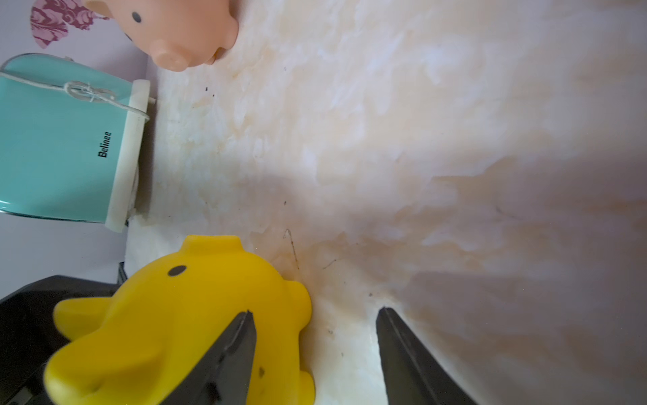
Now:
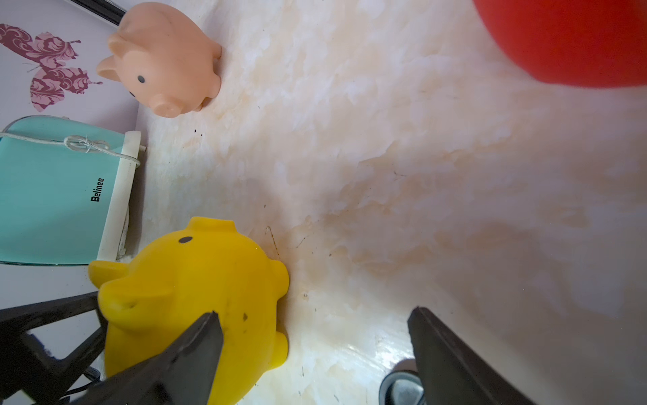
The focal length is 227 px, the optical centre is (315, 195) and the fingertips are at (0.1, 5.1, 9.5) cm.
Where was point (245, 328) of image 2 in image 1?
[263, 387]
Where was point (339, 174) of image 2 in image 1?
[397, 187]
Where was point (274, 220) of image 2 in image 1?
[296, 225]
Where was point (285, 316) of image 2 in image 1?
[307, 349]
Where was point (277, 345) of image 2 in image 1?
[302, 392]
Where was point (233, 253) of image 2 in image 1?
[240, 285]
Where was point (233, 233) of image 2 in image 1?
[240, 253]
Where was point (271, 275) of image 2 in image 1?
[289, 304]
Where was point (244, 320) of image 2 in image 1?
[261, 376]
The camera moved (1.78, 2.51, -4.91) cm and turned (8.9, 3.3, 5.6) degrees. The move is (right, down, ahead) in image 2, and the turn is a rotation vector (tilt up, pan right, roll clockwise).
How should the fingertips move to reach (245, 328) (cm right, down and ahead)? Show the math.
Same point in image 1: (263, 387)
Lens distortion: small
Corrected for the turn = (263, 387) rotated by (-8.9, -3.3, -5.6) degrees = (263, 467)
Parallax in y = 467 - 328 = 139 px
Pixels from centre = 467 - 195 = 272 px
Depth = (focal length × move down - pixels from centre × move ahead) / parallax = (227 × 2.51 - 272 × (-4.91)) / 139 = (569.77 - (-1335.52)) / 139 = 1905.29 / 139 = 13.7 cm
Right of the camera ≈ -4.2 cm
Down from the camera ≈ 7.5 cm
Offset = (right, down, depth) - fingertips = (-4.2, 7.5, 13.7) - (0.1, 5.1, 9.5) = (-4.3, 2.4, 4.2) cm
Would closing now pinch that exact spot? no
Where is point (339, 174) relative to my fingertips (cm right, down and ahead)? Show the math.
Same point in image 1: (397, 187)
Lens distortion: small
Corrected for the turn = (397, 187) rotated by (-8.9, -3.3, -5.6) degrees = (383, 215)
Parallax in x = 383 - 339 = 44 px
Pixels from centre = 383 - 315 = 68 px
Depth = (focal length × move right - pixels from centre × move ahead) / parallax = (227 × 1.78 - 68 × (-4.91)) / 44 = (404.06 - (-333.88)) / 44 = 737.94 / 44 = 16.8 cm
Right of the camera ≈ 1.8 cm
Down from the camera ≈ -1.4 cm
Offset = (right, down, depth) - fingertips = (1.8, -1.4, 16.8) - (0.1, 5.1, 9.5) = (1.7, -6.5, 7.3) cm
Would closing now pinch that exact spot? no
